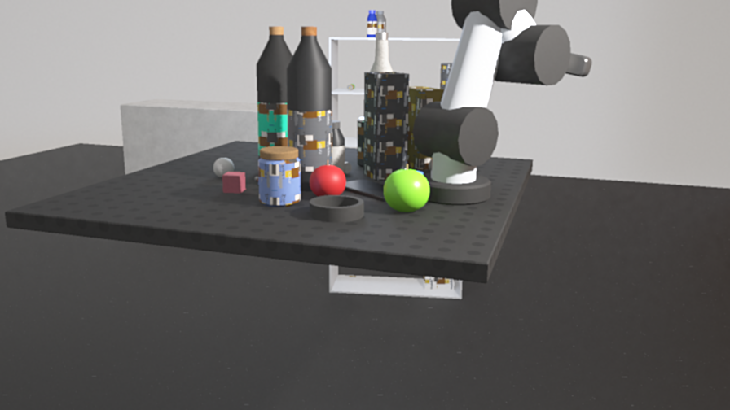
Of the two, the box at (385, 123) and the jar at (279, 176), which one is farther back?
box
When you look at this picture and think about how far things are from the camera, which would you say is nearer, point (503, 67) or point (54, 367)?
point (503, 67)
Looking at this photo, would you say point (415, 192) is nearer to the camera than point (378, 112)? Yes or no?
yes
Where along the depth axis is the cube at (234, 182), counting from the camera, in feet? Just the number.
4.3
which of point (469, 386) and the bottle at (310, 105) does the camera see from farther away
point (469, 386)
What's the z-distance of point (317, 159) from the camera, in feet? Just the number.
4.3
